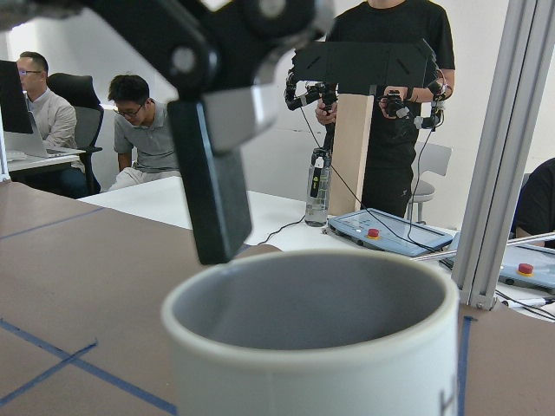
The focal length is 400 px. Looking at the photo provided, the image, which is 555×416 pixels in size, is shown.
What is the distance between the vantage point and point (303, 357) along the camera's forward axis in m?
0.106

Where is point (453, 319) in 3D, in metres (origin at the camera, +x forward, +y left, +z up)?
(0.130, -0.057, -0.037)

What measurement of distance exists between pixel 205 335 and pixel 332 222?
102.1cm

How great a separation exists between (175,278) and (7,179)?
801 millimetres

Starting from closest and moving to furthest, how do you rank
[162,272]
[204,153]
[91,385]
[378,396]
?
[378,396], [204,153], [91,385], [162,272]

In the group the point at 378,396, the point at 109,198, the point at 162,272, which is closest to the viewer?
the point at 378,396

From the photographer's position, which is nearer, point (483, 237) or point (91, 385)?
point (91, 385)

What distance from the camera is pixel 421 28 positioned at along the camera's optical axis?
1464 millimetres

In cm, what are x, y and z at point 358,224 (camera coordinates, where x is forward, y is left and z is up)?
(115.8, -23.4, -5.1)

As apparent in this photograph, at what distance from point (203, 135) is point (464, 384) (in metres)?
0.438

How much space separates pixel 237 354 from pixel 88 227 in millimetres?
822

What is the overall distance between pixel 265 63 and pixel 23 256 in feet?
2.310

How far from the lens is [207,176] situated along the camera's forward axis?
158mm

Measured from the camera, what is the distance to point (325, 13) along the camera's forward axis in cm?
15.4

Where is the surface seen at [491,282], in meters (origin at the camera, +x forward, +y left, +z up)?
(0.587, -0.313, -0.112)

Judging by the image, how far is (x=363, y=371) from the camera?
11.4cm

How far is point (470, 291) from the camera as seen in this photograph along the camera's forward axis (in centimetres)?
60.2

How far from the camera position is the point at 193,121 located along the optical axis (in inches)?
6.10

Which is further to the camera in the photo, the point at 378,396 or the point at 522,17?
the point at 522,17

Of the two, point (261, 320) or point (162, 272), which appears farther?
point (162, 272)

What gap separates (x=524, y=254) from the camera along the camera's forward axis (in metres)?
1.034

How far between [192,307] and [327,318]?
0.196ft

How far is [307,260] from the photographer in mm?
171
